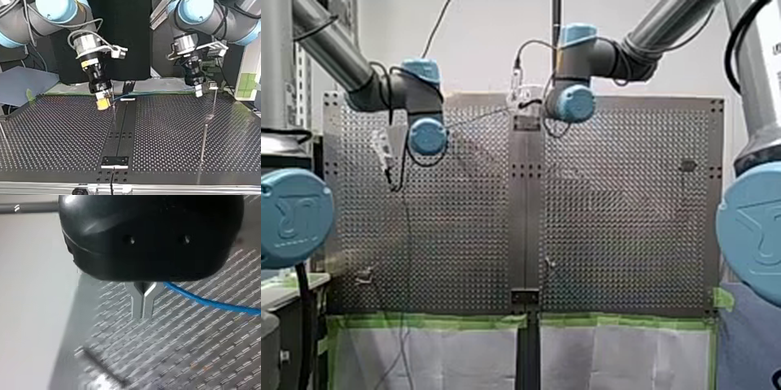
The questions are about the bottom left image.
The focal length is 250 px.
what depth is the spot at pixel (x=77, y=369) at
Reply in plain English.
The camera is 382 millimetres from the spot at pixel (x=77, y=369).
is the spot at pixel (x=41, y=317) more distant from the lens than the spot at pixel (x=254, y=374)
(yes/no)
Yes.
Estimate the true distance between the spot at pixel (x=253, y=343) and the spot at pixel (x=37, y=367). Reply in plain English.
About 331 millimetres.
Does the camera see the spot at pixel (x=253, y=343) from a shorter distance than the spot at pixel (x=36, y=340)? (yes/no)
Yes.
